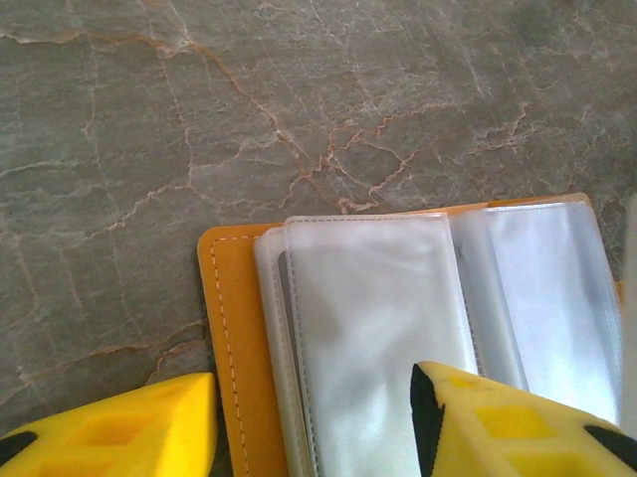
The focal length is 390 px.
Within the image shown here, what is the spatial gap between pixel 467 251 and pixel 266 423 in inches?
3.09

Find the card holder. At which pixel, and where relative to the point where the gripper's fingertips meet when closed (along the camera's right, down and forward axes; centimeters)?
(227, 339), offset (-2.2, -1.0, 0.2)

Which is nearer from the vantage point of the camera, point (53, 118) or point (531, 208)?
point (53, 118)

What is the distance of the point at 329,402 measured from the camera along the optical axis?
0.095 m

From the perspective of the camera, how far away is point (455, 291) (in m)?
0.117

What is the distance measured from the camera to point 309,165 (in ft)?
0.390

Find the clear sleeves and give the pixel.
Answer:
(368, 318)

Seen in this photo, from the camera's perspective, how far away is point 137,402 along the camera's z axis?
0.241 feet

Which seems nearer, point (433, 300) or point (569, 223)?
point (433, 300)

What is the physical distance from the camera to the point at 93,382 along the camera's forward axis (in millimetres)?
85

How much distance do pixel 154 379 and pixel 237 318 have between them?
23 mm

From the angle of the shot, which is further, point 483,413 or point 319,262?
point 319,262

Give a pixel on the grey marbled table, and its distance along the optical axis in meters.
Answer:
(200, 119), 0.108 meters

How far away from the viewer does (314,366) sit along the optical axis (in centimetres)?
9.5

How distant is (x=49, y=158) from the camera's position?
0.090 metres

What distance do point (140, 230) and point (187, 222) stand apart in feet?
0.037

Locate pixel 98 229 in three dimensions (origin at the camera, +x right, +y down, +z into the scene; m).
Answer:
(-0.051, -0.002, 0.092)

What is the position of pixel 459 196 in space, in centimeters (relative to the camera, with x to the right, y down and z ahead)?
(5.3, -1.6, 14.2)

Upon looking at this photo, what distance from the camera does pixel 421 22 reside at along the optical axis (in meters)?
0.153

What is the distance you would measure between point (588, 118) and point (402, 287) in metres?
0.153
